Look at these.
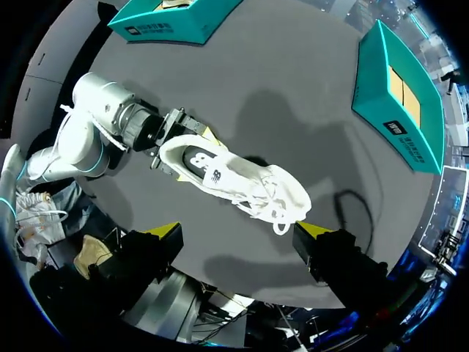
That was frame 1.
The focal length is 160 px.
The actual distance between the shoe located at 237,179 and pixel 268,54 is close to 0.307m.
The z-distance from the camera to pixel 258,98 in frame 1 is 0.310m.
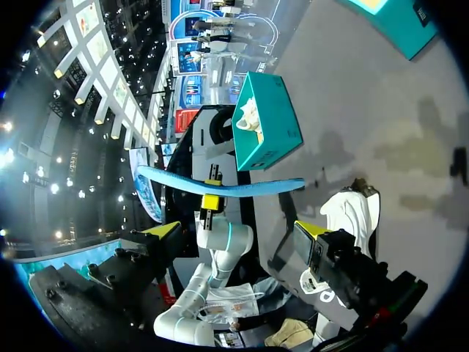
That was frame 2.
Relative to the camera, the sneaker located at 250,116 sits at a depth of 0.652m.
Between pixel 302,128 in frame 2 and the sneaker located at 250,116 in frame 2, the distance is 0.269m.
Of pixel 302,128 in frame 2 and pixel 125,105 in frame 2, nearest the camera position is pixel 302,128 in frame 2.
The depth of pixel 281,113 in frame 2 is 0.474m.
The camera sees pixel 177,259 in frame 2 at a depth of 2.288m.
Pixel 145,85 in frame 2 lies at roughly 5.711m from the camera.
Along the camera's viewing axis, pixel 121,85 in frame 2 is 4.501m out.
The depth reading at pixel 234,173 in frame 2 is 2.829m.
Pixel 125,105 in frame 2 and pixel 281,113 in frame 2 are 7.139m apart.
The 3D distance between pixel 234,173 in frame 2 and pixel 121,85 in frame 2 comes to 6.244m.
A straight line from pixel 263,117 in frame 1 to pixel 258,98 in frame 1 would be 0.046m long.
